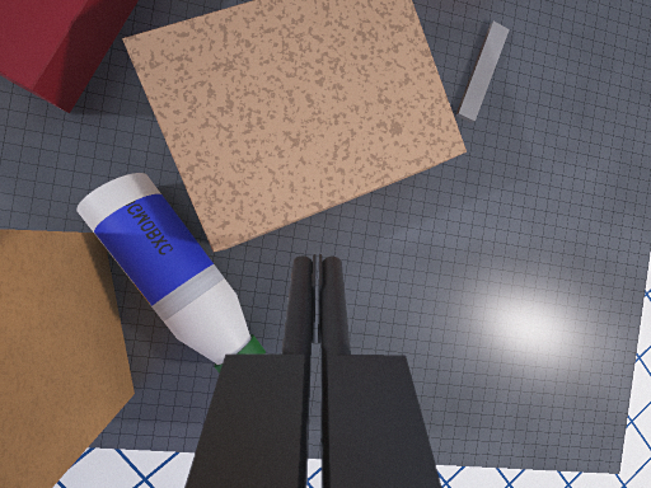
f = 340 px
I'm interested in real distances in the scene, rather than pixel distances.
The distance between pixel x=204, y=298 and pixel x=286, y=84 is 12.8 cm.
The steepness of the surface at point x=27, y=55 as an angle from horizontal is 0°.
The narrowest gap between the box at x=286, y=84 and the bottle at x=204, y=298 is 0.9 cm.
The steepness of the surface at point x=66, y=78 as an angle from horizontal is 90°.
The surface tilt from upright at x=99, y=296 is 0°.
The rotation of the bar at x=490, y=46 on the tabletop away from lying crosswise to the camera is 68°.
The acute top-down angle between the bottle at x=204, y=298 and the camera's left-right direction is 55°.
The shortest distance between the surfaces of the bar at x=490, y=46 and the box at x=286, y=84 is 3.8 cm.
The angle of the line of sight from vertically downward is 9°.
